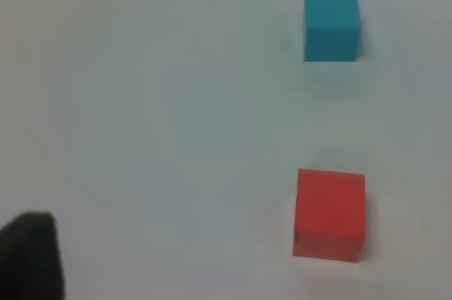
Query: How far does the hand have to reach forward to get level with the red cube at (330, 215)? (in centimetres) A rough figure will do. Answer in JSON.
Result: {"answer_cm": 18}
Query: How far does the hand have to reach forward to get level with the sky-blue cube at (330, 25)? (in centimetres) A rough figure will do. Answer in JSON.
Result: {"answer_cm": 31}
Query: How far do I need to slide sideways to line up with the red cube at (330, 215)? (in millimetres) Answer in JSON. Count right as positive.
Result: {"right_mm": 51}
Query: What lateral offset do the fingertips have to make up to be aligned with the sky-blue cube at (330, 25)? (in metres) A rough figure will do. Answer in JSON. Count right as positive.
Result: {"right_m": 0.07}
